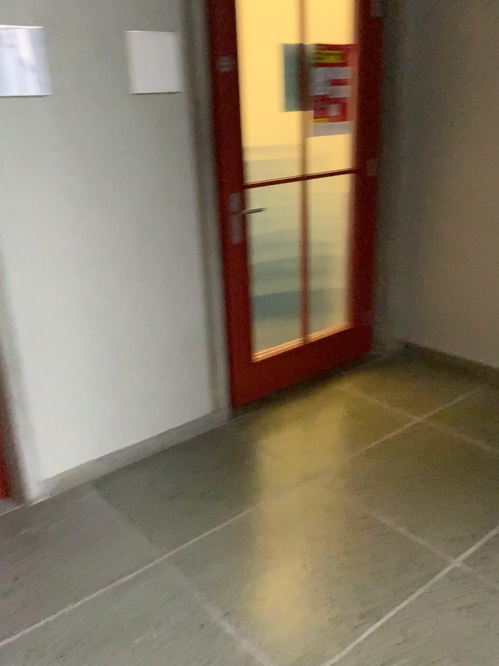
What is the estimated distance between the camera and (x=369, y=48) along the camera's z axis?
313 cm

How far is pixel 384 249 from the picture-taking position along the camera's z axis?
3551 millimetres

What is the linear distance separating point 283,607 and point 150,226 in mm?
1512

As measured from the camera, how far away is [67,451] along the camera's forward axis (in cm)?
251

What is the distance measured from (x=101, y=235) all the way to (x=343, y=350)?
1.70 metres

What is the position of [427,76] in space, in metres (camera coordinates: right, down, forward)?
(0.93, -1.34, 3.21)

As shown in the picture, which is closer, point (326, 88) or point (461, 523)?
point (461, 523)

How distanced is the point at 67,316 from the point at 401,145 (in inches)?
80.6

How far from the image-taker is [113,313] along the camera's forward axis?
2505 mm

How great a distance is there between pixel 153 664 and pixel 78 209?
155 centimetres

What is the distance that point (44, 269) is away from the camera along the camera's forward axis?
89.6 inches

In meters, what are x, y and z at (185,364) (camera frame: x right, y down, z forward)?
(-0.29, 0.15, 2.80)

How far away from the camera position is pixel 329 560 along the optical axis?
2.04 meters

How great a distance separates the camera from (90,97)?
2227mm

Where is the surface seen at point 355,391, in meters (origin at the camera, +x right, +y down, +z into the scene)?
(0.57, 0.31, 3.28)

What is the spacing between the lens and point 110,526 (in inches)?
89.0

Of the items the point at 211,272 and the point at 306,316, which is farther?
the point at 306,316

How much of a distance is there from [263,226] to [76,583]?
1.77 metres

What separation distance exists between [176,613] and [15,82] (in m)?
1.78

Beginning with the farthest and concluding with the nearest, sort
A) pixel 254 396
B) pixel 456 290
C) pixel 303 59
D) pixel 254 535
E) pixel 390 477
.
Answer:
1. pixel 456 290
2. pixel 254 396
3. pixel 303 59
4. pixel 390 477
5. pixel 254 535

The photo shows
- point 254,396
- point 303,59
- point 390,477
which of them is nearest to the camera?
point 390,477

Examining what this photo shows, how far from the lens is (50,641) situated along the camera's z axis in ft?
5.82

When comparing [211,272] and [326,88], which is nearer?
[211,272]
